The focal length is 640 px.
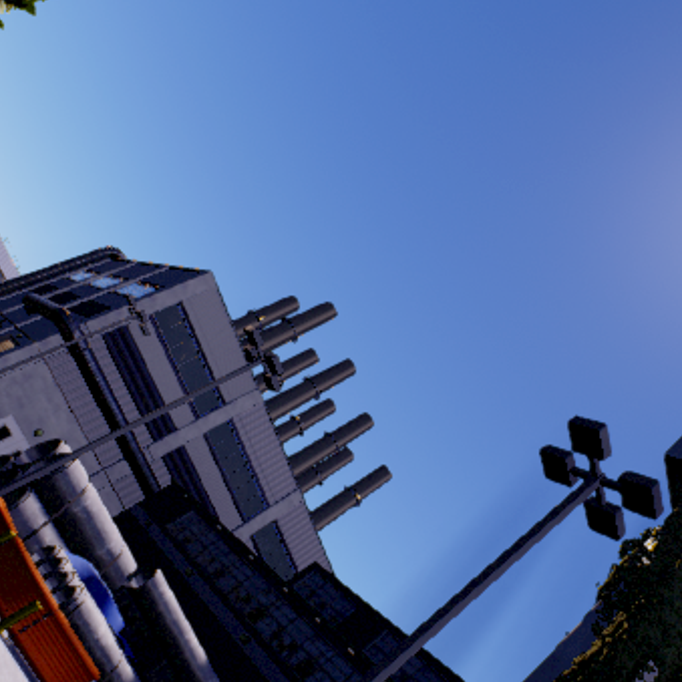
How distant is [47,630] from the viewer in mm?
17914

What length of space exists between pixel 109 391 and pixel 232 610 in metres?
15.6

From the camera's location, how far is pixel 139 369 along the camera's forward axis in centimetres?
3868

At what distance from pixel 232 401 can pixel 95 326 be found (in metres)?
9.19

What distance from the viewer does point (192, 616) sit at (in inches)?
1035

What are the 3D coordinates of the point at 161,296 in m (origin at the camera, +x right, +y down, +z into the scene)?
(-9.93, -2.48, 38.55)

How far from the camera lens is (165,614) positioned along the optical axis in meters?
20.5

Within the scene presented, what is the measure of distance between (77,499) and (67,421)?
12503mm

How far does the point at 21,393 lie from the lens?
3580 centimetres

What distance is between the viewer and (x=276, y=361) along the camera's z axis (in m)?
22.0

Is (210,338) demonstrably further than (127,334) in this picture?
Yes

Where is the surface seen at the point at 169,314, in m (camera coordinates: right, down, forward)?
(-9.67, -1.47, 39.26)

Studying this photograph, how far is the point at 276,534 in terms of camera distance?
1767 inches

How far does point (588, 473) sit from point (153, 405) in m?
32.0

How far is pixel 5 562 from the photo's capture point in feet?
59.6

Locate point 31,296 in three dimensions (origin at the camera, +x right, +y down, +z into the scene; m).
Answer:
(-18.79, -2.67, 42.76)

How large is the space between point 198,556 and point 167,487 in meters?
7.74

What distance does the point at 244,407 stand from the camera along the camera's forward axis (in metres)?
42.1

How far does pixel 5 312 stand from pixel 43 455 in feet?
80.4
